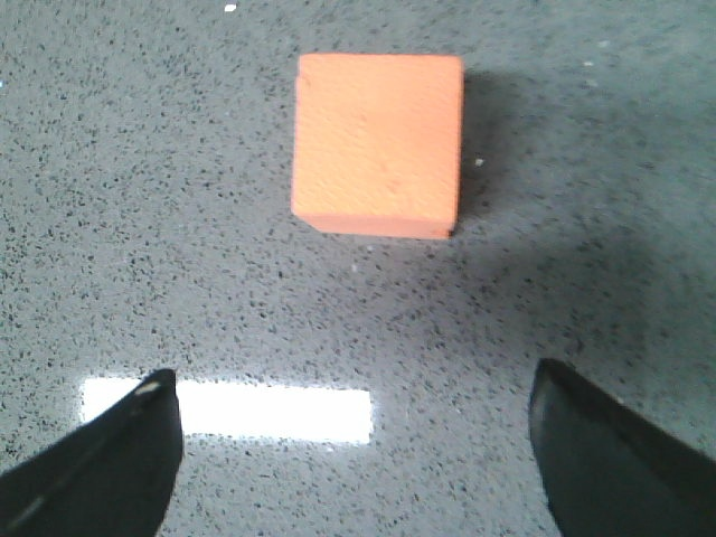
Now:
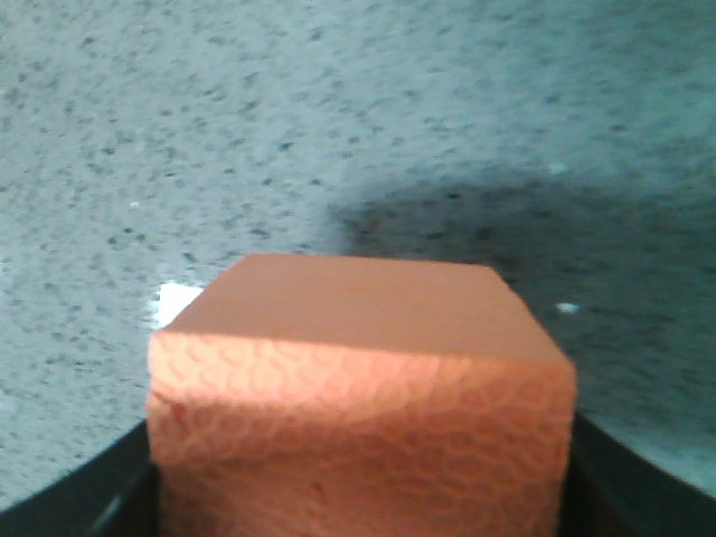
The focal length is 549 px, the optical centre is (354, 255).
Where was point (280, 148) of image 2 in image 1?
out of view
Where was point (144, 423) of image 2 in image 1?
on the gripper
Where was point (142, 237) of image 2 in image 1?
out of view
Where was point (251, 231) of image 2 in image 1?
out of view
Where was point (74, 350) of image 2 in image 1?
out of view
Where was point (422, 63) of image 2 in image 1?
[44, 31]
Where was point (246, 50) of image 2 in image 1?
out of view
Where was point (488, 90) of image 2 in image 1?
[78, 42]
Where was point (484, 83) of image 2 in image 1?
[77, 39]
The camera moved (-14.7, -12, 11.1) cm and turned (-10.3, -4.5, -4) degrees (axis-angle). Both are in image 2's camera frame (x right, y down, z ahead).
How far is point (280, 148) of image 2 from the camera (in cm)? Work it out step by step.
In image 1: out of view, so can't triangulate
Depth ≈ 17.1 cm
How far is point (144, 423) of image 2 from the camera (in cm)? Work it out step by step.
In image 1: it moves with the camera, so can't triangulate
Depth ≈ 9.1 cm
